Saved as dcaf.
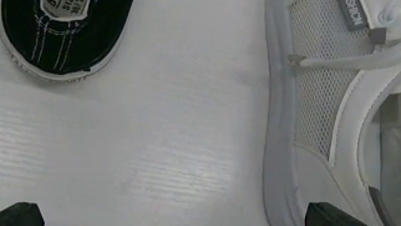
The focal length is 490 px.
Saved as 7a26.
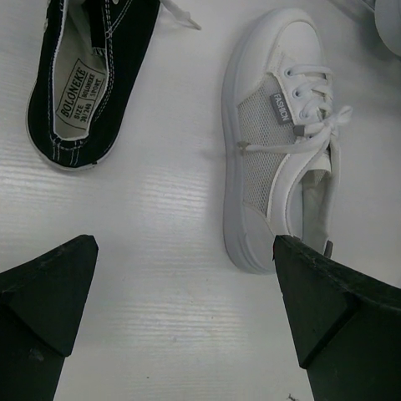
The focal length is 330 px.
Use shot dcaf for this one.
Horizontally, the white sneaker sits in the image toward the right.
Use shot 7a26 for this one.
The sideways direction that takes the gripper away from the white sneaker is left.
